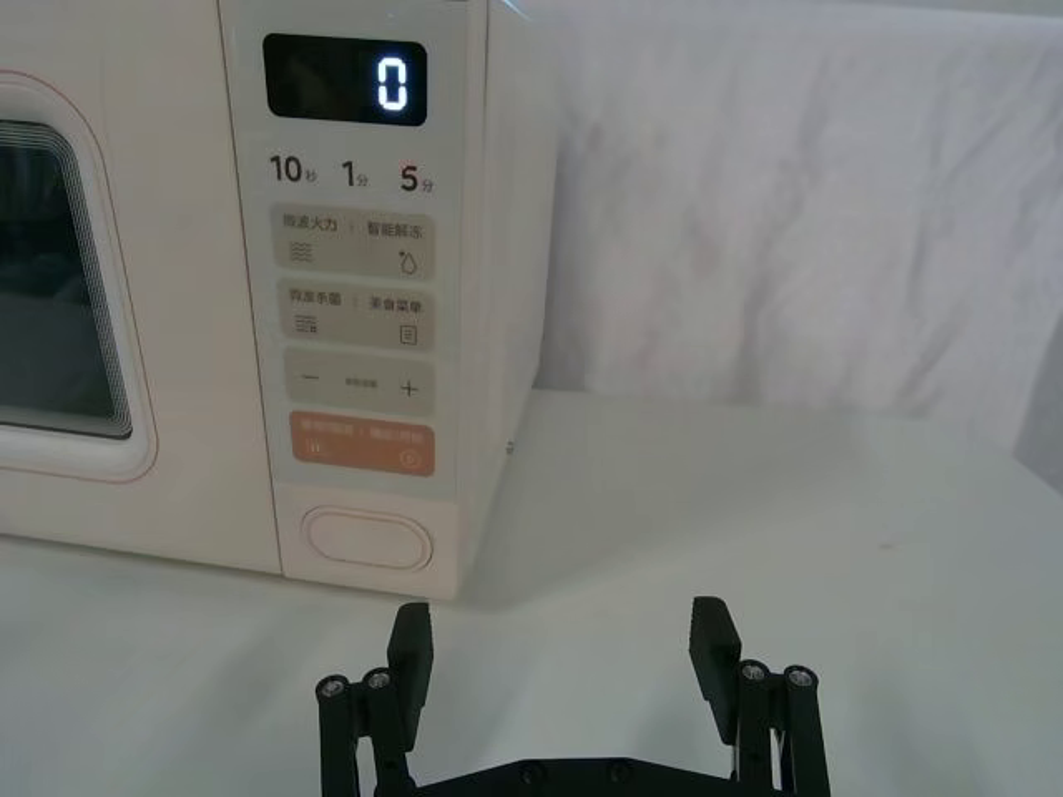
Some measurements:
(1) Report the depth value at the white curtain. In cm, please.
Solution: 53.8
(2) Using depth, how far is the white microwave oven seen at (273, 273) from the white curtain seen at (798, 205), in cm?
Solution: 45.3
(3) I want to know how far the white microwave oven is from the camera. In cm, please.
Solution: 23.3
